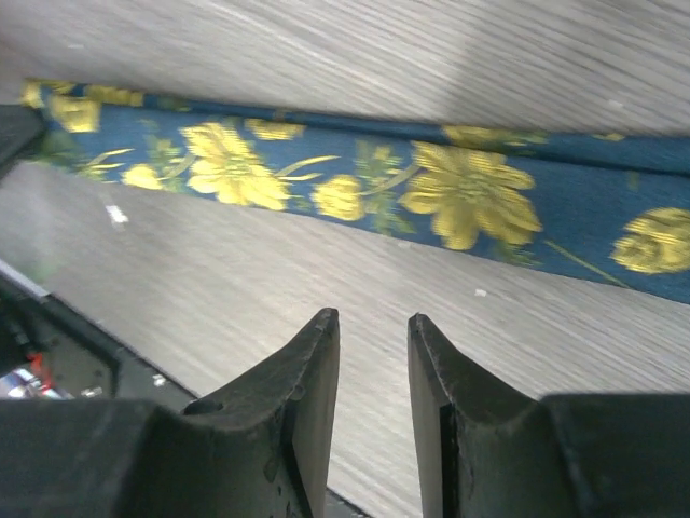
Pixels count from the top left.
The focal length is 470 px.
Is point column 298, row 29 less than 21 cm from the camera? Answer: Yes
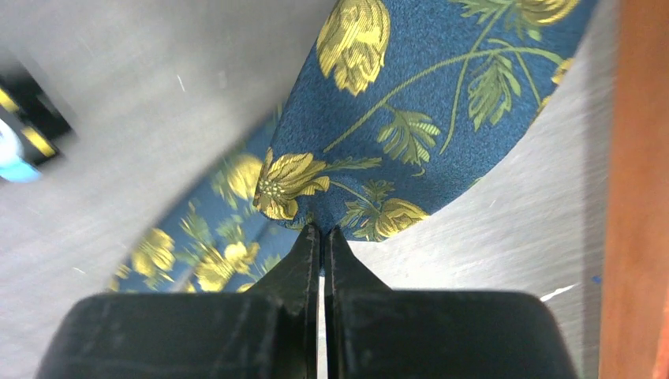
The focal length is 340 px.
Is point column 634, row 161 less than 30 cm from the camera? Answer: Yes
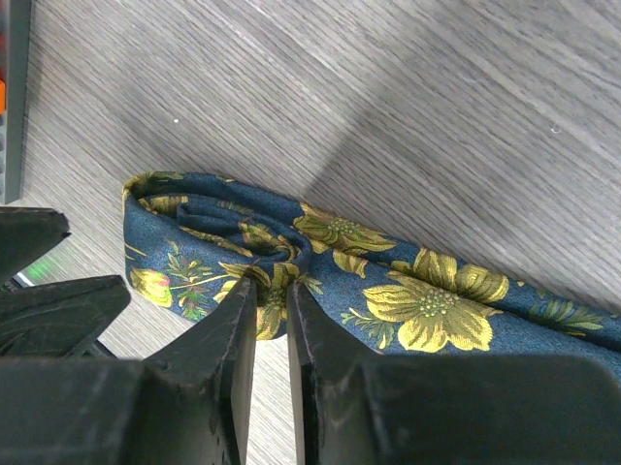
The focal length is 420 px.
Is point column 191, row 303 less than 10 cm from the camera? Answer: No
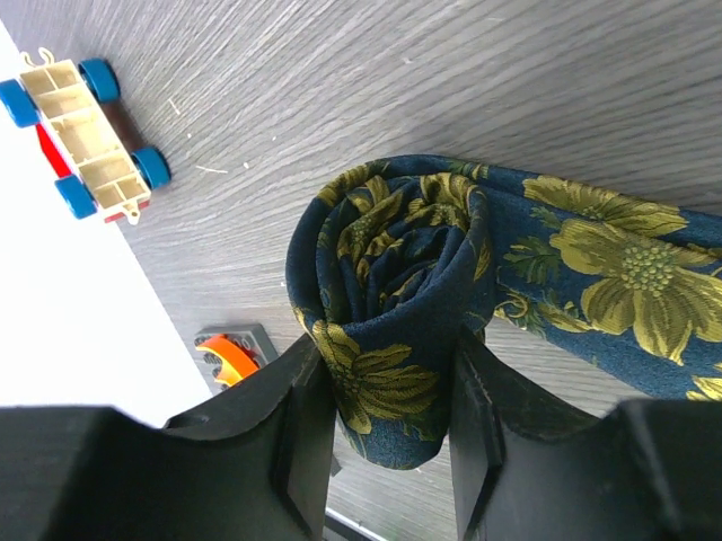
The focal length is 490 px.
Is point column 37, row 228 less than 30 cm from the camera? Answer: No
